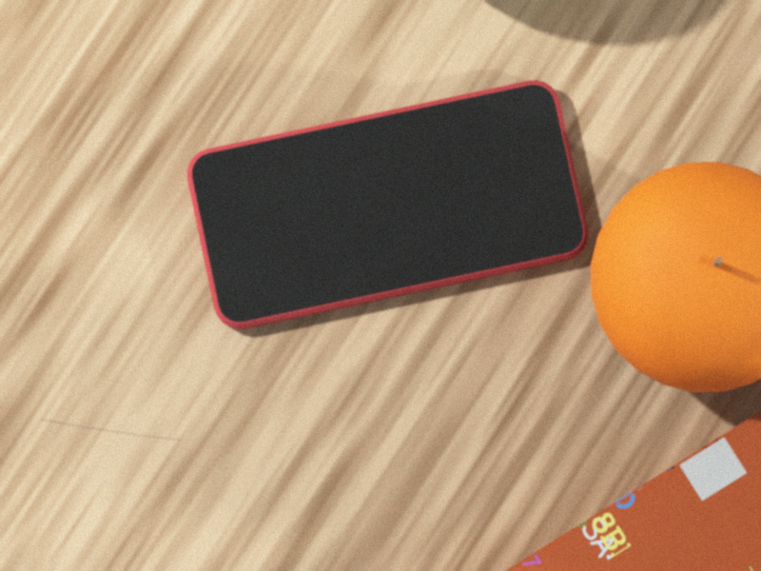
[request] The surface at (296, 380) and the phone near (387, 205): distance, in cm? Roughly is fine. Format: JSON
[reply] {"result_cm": 7}
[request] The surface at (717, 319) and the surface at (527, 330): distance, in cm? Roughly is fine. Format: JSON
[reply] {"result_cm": 10}
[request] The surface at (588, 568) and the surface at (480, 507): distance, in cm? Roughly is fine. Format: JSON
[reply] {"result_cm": 5}
